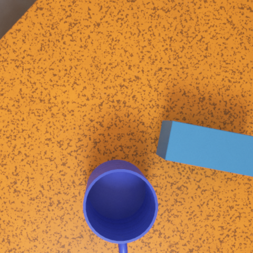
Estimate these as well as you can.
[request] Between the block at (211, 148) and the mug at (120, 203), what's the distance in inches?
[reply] About 5.8 in apart.
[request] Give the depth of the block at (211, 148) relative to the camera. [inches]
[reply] Around 14.3 in.
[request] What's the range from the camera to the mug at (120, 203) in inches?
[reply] It's about 16.2 in away.
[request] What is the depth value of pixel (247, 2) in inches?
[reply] Pixel (247, 2) sits about 16.7 in away.
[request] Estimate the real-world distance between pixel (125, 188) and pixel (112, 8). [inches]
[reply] Around 9.9 in, point to point.
